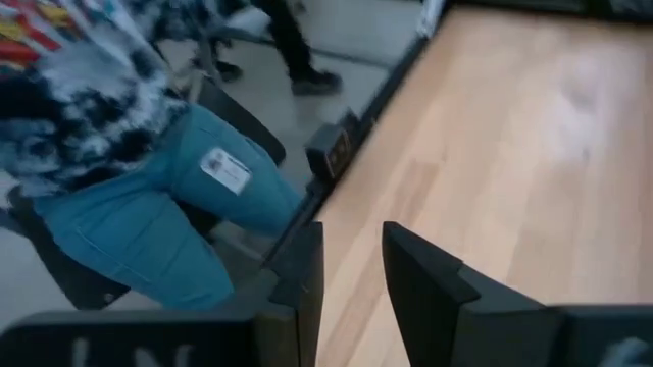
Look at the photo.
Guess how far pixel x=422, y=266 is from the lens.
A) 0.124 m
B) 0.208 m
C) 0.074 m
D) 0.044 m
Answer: C
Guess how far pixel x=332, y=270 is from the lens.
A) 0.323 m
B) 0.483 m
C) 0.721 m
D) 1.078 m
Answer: A
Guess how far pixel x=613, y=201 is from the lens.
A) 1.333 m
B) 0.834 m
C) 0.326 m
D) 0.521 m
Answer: C
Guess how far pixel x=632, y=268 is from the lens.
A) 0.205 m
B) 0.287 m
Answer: B
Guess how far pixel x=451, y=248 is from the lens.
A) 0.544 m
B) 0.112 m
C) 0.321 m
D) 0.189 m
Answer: C
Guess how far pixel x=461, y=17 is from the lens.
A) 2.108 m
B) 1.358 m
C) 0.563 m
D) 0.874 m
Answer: C
